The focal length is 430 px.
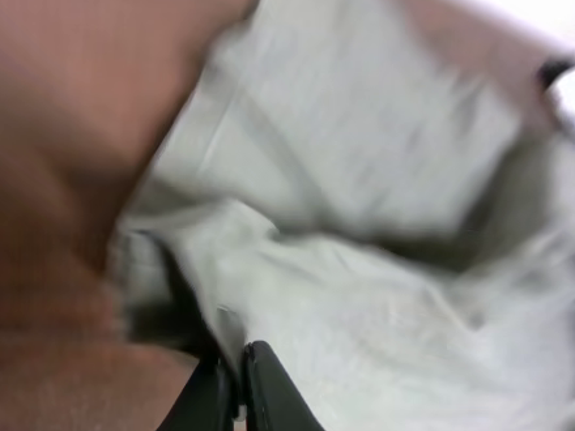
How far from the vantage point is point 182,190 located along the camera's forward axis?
198mm

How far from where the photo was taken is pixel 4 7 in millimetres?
177

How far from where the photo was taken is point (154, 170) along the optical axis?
19.5 centimetres

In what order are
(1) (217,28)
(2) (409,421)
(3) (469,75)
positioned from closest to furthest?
(2) (409,421), (1) (217,28), (3) (469,75)

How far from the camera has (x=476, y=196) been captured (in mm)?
359

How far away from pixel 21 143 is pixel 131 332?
0.292 ft

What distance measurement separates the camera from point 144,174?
0.191m

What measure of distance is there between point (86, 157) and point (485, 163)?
0.327 m

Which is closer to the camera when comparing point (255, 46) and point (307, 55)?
point (255, 46)

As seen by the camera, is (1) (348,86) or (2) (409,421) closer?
(2) (409,421)

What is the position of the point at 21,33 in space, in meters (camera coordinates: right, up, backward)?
(-0.120, 0.082, -0.178)

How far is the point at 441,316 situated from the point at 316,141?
131mm

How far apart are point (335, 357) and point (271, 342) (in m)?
0.037

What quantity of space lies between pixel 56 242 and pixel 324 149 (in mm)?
170

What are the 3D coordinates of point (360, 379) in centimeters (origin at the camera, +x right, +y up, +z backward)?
(3.6, -8.3, -21.8)

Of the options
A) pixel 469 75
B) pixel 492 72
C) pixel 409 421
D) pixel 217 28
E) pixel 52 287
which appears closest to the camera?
pixel 52 287

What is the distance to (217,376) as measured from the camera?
0.241 feet

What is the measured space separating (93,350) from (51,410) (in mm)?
24

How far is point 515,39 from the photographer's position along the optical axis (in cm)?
62.2

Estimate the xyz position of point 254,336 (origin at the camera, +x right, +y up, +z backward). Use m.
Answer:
(-0.016, -0.055, -0.193)

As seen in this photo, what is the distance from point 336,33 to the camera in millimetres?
338

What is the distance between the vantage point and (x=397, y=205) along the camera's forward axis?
0.982 ft

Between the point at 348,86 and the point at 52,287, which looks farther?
the point at 348,86
